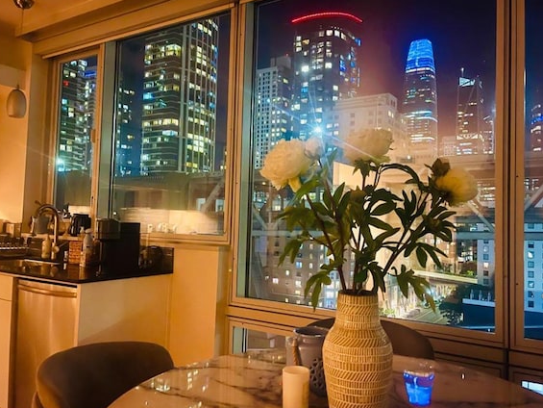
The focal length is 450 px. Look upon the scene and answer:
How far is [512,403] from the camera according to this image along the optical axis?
113 centimetres

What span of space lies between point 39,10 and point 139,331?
264 cm

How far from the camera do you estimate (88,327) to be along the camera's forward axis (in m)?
2.46

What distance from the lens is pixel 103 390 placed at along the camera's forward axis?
1.36 metres

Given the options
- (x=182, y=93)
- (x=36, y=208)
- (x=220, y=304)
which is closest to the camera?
(x=220, y=304)

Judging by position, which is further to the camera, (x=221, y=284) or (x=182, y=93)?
(x=182, y=93)

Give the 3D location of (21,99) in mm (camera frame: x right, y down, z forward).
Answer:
(-1894, -791, 3453)

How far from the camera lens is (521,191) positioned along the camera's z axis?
1.96 metres

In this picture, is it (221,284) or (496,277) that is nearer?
(496,277)

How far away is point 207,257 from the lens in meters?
2.79

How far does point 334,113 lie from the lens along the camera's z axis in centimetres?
258

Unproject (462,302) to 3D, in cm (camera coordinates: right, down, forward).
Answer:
(90, 46, 212)

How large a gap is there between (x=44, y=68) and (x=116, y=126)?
109 cm

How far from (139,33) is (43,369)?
2.80 m

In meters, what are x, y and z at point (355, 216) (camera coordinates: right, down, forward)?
(0.18, 0.03, 0.97)

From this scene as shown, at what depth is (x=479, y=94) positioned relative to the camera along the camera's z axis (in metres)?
2.15

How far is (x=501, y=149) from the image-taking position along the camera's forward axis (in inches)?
79.3

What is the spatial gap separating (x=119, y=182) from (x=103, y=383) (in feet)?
8.03

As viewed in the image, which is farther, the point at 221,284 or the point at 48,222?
the point at 48,222

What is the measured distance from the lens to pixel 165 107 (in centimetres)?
340

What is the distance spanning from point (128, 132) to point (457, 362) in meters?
2.83

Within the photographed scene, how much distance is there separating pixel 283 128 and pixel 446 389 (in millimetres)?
1891

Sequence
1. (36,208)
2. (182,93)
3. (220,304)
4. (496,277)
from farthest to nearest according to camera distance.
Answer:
(36,208) → (182,93) → (220,304) → (496,277)
